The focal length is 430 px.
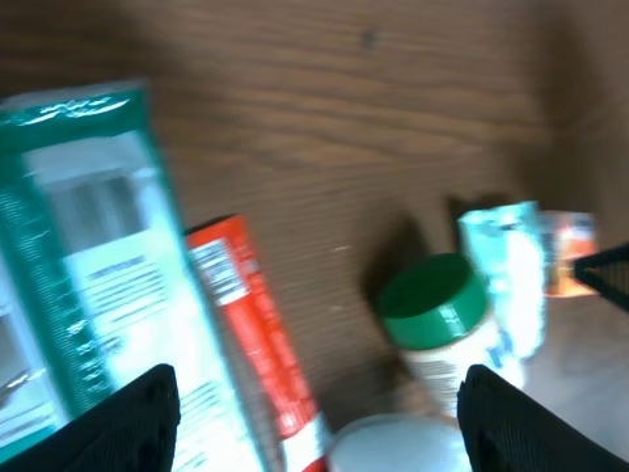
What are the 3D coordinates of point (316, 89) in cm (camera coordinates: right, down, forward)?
(0.1, -9.1, 26.5)

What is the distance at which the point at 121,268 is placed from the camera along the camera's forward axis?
0.189m

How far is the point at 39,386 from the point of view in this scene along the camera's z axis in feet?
0.555

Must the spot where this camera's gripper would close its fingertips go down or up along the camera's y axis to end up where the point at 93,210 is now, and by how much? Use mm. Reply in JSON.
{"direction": "up", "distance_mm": 45}

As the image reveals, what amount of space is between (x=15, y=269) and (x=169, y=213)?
6.6 cm

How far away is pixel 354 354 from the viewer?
10.75 inches

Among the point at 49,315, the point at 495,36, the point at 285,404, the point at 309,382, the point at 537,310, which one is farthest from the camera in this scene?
the point at 495,36

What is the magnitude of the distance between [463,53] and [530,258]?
0.171m

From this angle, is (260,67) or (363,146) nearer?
(260,67)

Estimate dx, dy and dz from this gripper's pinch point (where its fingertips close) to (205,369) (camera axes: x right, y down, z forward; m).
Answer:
(-0.053, 0.031, 0.113)

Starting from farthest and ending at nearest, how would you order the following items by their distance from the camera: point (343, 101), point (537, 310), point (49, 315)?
point (537, 310) → point (343, 101) → point (49, 315)

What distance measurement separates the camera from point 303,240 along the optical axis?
257 millimetres

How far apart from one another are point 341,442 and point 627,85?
0.514m

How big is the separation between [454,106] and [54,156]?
27.4cm

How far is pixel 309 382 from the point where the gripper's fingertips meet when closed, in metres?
0.169

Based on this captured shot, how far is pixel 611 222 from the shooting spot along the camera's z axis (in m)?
0.455

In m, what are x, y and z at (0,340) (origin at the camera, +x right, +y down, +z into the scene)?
(-0.121, 0.040, 0.164)

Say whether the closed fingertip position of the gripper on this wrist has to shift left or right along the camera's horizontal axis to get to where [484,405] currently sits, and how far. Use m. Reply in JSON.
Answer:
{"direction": "right", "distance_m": 0.033}

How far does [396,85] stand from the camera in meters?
0.300

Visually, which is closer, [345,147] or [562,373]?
[345,147]

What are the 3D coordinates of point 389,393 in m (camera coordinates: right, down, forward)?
(0.051, 0.107, 0.287)

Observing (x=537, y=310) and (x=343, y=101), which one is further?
(x=537, y=310)

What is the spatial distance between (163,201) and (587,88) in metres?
0.451

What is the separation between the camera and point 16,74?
0.607ft

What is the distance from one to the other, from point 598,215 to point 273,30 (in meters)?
0.386

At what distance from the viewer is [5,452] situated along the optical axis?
0.163 m

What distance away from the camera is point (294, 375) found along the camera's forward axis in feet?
0.786
